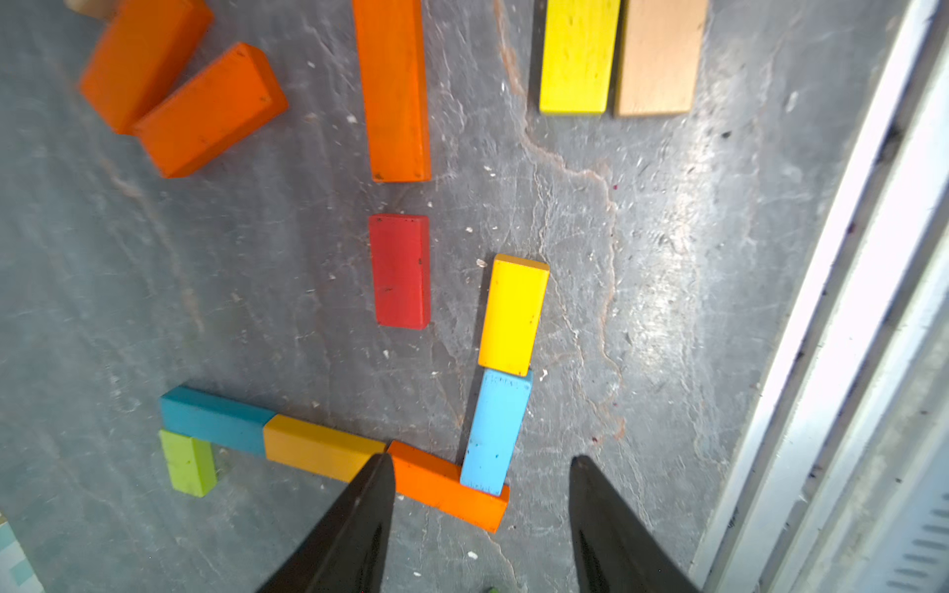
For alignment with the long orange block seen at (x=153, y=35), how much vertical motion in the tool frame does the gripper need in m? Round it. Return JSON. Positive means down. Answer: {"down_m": -0.12}
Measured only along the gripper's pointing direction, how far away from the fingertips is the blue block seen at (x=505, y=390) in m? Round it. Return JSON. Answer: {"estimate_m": 0.08}
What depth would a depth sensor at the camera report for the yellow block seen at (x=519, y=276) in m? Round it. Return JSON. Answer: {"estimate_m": 0.17}
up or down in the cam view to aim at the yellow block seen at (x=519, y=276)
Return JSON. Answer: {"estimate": "up"}
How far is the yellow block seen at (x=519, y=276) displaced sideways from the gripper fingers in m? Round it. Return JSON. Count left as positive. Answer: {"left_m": -0.02}
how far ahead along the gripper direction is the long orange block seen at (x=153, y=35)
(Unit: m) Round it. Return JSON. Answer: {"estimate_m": 0.14}
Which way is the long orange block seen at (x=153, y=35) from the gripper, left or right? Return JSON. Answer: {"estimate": "left"}
